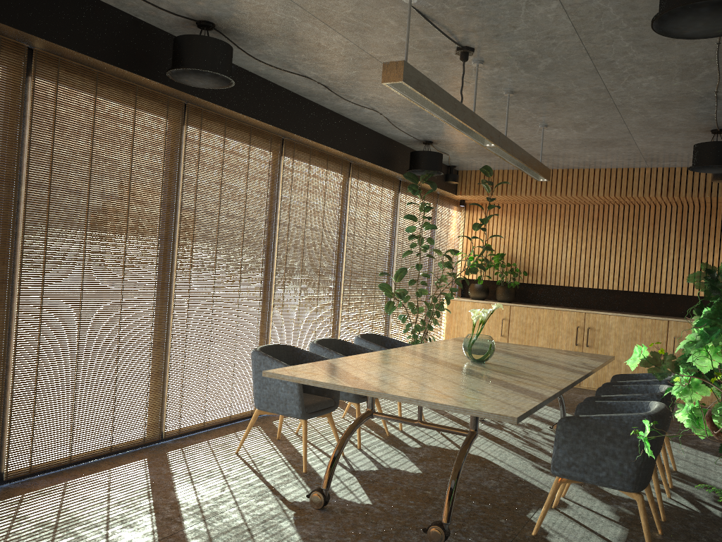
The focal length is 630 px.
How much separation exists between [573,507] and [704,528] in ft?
2.97

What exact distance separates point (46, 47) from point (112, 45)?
18.3 inches

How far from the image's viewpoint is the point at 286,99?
6488mm

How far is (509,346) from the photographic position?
7107mm

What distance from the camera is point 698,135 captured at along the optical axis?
7.19 meters

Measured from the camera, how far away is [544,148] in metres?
8.49

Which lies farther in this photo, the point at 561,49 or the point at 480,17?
the point at 561,49

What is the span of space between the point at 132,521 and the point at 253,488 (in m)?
0.96

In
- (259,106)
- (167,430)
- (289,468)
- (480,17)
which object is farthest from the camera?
(259,106)

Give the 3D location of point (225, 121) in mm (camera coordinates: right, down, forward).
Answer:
(-1317, -1454, 6066)

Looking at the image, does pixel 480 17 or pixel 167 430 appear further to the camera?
pixel 167 430

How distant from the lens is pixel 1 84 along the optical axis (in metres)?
4.18

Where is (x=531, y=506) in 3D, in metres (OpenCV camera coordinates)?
(1.29, 1.78, 4.73)

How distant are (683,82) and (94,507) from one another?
5.68 m

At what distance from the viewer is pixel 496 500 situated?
481cm

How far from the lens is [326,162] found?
764 centimetres

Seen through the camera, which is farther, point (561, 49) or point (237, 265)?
point (237, 265)

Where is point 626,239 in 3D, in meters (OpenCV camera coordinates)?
(4.45, -0.53, 10.49)

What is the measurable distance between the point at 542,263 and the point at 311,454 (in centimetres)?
690

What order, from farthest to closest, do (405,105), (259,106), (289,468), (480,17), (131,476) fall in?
(405,105) → (259,106) → (289,468) → (131,476) → (480,17)

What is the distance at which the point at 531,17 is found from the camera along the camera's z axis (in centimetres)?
427

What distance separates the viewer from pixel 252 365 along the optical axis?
5437 mm

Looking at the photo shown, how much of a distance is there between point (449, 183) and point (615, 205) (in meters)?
2.81
